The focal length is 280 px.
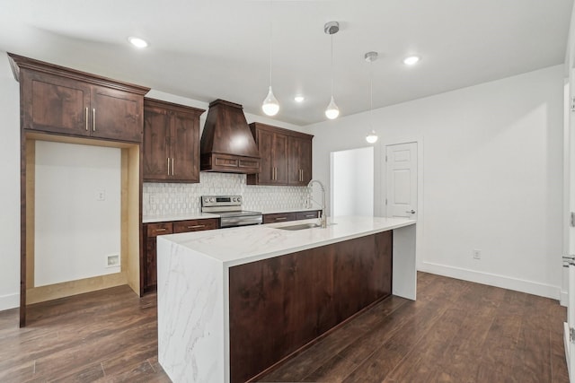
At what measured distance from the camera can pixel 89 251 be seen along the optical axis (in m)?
3.45

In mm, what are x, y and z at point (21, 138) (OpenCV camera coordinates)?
(-2434, -484, 2514)

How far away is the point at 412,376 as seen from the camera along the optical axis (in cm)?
184

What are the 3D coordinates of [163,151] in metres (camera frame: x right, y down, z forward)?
(-1.67, -0.55, 3.72)

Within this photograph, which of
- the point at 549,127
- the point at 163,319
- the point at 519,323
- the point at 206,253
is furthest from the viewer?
the point at 549,127

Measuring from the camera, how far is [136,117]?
322cm

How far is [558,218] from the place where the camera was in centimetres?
313

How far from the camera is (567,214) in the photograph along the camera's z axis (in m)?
2.79

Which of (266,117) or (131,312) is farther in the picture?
(266,117)

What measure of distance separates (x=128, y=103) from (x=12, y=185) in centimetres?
146

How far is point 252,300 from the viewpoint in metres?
1.78

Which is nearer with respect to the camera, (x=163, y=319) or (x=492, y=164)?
(x=163, y=319)

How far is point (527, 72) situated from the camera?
331cm

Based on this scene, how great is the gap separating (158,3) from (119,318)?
281 cm

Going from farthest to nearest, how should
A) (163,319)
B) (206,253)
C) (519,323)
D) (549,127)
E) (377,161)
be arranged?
(377,161)
(549,127)
(519,323)
(163,319)
(206,253)

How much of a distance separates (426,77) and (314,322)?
3175 millimetres

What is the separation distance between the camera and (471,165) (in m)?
3.75

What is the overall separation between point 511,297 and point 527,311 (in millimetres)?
417

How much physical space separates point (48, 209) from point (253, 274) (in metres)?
2.88

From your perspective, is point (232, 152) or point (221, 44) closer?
point (221, 44)

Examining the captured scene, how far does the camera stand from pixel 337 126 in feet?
18.0

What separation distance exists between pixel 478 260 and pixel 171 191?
442cm

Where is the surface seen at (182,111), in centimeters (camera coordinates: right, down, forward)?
(-149, -114, 391)
